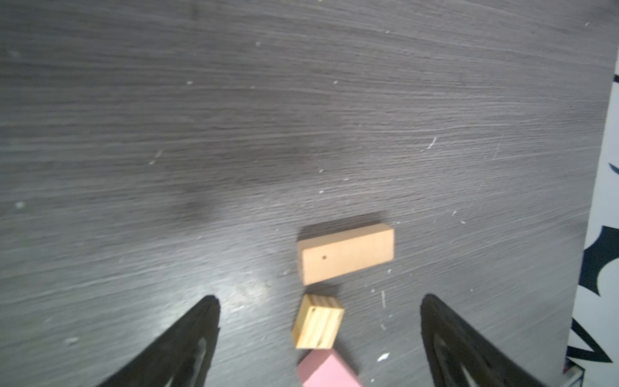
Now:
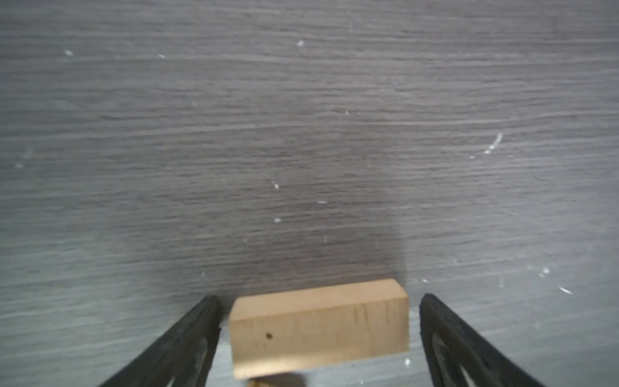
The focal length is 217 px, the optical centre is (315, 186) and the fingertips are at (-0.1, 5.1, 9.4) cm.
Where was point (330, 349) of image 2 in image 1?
[355, 263]
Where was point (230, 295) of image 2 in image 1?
[293, 241]
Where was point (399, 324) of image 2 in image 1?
[390, 244]
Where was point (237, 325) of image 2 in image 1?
[307, 253]
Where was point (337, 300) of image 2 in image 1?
[358, 234]
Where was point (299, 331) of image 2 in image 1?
[340, 253]
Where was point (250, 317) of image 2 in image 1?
[314, 248]
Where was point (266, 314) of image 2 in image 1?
[323, 245]
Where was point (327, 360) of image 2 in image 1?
[353, 268]
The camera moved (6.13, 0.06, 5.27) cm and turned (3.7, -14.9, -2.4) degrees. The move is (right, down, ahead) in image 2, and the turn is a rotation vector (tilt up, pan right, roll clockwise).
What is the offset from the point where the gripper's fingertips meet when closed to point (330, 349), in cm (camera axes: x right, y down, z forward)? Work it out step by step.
Same point in image 1: (355, 263)
Lens distortion: small
Without the rotation = (355, 263) rotated by (-3.7, 14.9, 2.4) degrees = (416, 290)
Parallax in x = 416 - 330 = 86 px
Pixels from centre = 416 - 315 = 101 px
Depth = (focal length * move right - pixels from centre * move ahead) / parallax = (217 * 6.13 - 101 * 5.27) / 86 = (1330.21 - 532.27) / 86 = 797.94 / 86 = 9.3 cm
Right of the camera ~ 0.6 cm
Down from the camera ~ 6.6 cm
Offset = (right, down, depth) - fingertips = (0.6, 6.6, 9.3) - (-0.1, 5.1, 9.4) = (0.7, 1.5, -0.1) cm
Is that point where the fingertips would close? maybe
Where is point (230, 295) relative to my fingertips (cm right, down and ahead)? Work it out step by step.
Same point in image 1: (293, 241)
Lens distortion: small
Without the rotation = (293, 241) rotated by (-3.7, 14.9, 2.4) degrees = (347, 257)
Parallax in x = 347 - 230 = 117 px
Pixels from centre = 347 - 315 = 32 px
Depth = (focal length * move right - pixels from centre * move ahead) / parallax = (217 * 6.13 - 32 * 5.27) / 117 = (1330.21 - 168.64) / 117 = 1161.57 / 117 = 9.9 cm
Right of the camera ~ -3.9 cm
Down from the camera ~ 4.7 cm
Offset = (right, down, depth) - fingertips = (-3.9, 4.7, 9.9) - (-0.1, 5.1, 9.4) = (-3.8, -0.4, 0.5) cm
Is that point where the fingertips would close? maybe
